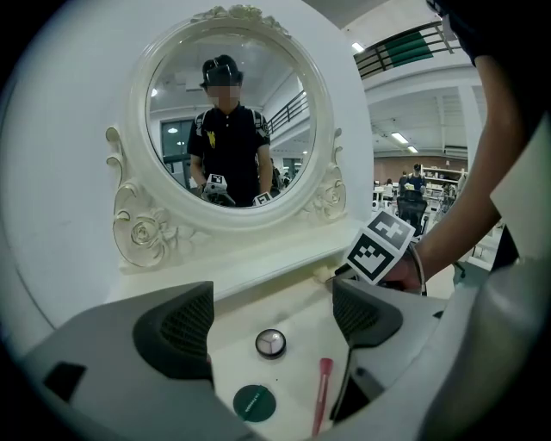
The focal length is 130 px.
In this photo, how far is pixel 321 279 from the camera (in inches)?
12.33

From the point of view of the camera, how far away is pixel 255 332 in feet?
0.63

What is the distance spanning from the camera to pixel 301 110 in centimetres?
319.6

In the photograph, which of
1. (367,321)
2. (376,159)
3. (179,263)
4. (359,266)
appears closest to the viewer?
(367,321)

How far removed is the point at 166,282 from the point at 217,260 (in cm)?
11.9

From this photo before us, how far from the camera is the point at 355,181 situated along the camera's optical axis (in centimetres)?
51.8

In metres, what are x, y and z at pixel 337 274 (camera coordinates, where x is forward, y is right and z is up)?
(0.278, 0.150, -0.134)

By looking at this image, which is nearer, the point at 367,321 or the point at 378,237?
the point at 367,321

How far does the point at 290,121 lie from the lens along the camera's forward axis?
360.0 centimetres

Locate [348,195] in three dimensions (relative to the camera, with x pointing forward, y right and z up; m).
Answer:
(0.499, 0.311, 0.096)

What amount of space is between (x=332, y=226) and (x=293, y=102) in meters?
4.59

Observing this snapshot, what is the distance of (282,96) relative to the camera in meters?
3.34

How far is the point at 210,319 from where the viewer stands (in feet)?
0.30

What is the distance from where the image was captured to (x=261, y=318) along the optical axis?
0.22 meters

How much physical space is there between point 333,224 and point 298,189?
0.654 ft

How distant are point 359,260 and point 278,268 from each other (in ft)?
0.47

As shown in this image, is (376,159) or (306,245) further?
(376,159)

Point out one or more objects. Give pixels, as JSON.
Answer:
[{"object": "round compact", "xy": [270, 343]}, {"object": "mirror", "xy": [229, 121]}, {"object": "flat dark green compact", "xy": [254, 401]}, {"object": "thin red stick", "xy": [321, 392]}]
